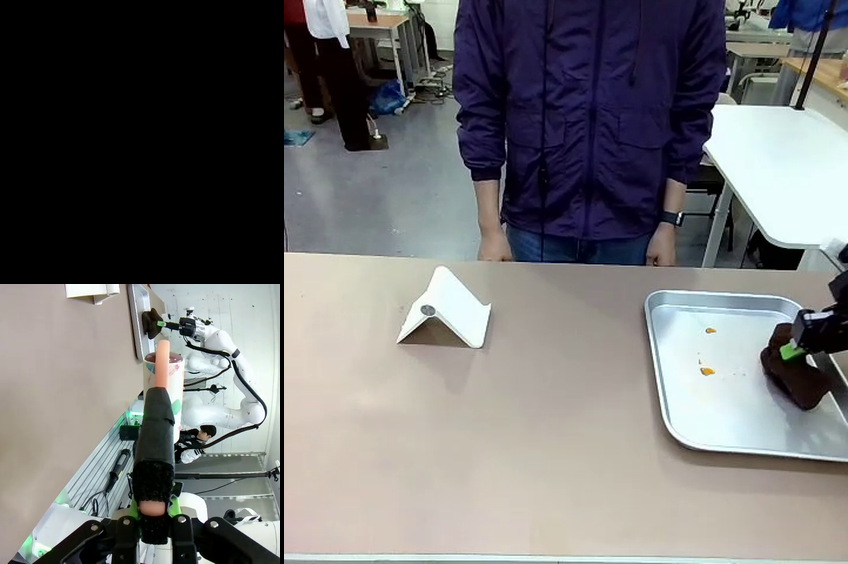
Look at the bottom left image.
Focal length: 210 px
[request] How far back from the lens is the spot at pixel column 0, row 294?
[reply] Estimated at 20 centimetres.
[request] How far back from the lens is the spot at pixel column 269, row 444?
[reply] Estimated at 398 centimetres.
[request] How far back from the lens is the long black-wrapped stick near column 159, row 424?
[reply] Estimated at 11 centimetres.
